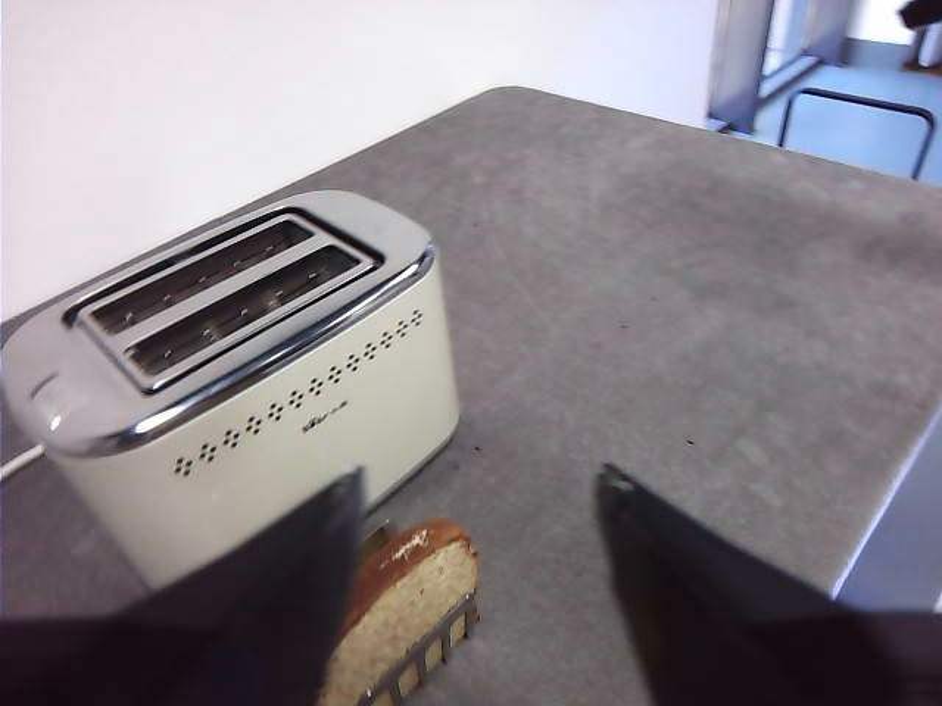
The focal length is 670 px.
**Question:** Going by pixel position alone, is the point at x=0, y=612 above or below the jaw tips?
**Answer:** below

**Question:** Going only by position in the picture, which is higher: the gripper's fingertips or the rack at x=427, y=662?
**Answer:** the gripper's fingertips

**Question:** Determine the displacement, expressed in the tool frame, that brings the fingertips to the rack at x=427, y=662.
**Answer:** 3.2 centimetres to the left, 23.5 centimetres down and 18.9 centimetres forward

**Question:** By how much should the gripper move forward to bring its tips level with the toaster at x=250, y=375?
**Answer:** roughly 21.1 centimetres

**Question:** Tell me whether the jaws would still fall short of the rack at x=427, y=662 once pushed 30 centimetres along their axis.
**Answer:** nope

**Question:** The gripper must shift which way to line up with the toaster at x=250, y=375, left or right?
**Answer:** left

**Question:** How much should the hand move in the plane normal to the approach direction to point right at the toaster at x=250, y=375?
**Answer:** 12.2 centimetres to the left and 6.2 centimetres down

